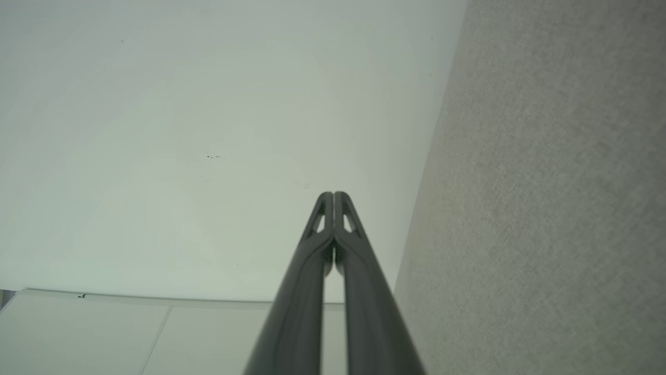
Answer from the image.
what depth is the spot at column 437, row 326 at
Use cm. Round it. Digits only.

31

Which is the far one, the spot at column 149, row 295 or the spot at column 208, row 89?

spot at column 149, row 295

Can you tell how far the spot at column 605, row 336 is from the camera? Use cm. Round it. Digits only.

12

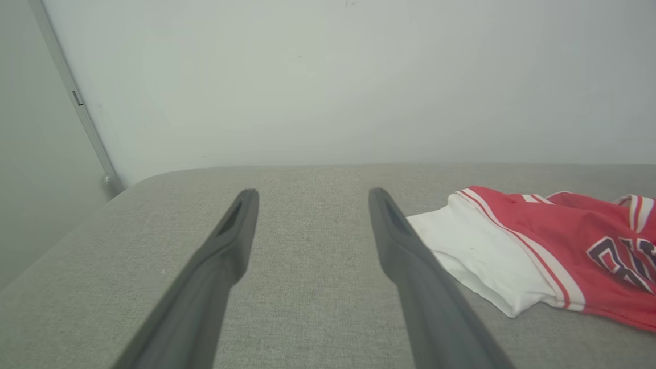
what depth is the spot at column 510, row 269 at
Use cm. Round it. Digits only.

24

Which is the far one, the spot at column 184, row 125 or the spot at column 525, row 290?

spot at column 184, row 125

Can you tell how far the spot at column 601, row 360 is from the camera? Use cm. Round it. Digits only.

19

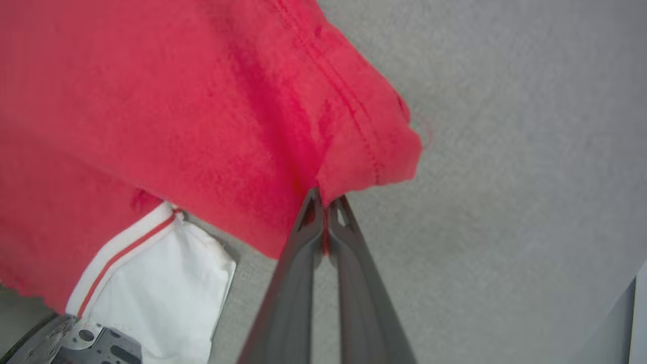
what depth is the spot at column 534, row 286 at
Use cm. Round it. Digits only.

20

Which is the far one, the spot at column 499, row 61 or the spot at column 553, row 333?

spot at column 553, row 333

Can you tell how far the spot at column 146, row 289 is from the camera? Use cm. Round it. Digits only.

17

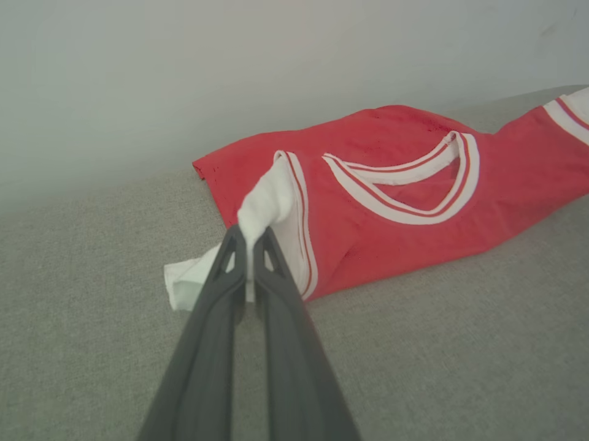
what depth is the spot at column 96, row 380 at
Use cm. Round it. Digits only.

17

Which is the far one, the spot at column 228, row 198 or the spot at column 378, row 317?

spot at column 228, row 198

Can you tell how far the spot at column 352, row 67 is from the camera? Use cm. Round it. Digits only.

50

